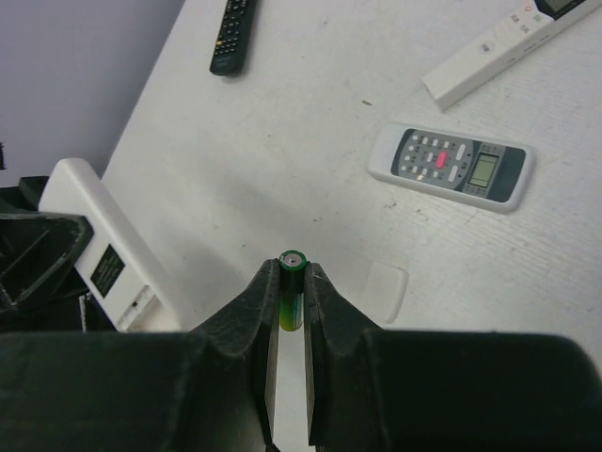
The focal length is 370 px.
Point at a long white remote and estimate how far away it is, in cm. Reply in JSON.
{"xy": [483, 173], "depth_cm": 29.5}
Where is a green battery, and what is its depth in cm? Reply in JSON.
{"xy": [293, 263], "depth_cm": 13.6}
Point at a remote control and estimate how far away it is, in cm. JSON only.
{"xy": [229, 54], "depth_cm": 47.5}
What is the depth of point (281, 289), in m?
0.140
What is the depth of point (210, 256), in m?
0.461
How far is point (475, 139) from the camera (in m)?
0.303
